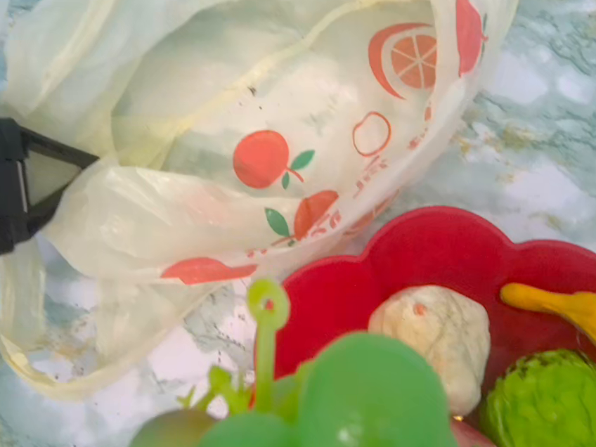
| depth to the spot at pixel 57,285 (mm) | 350 |
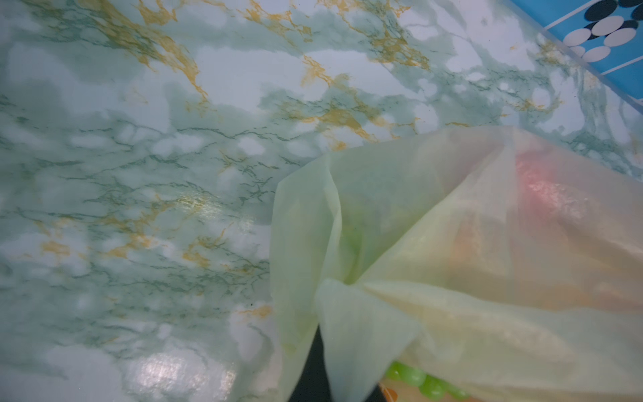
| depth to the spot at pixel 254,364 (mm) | 153 |
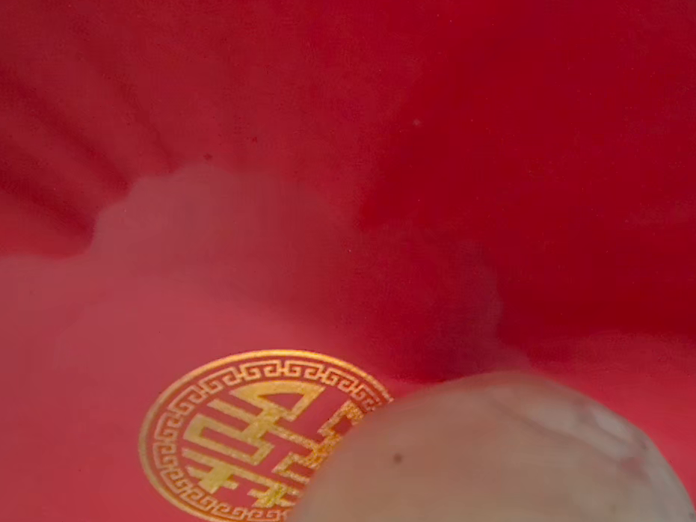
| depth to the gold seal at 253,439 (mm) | 131 |
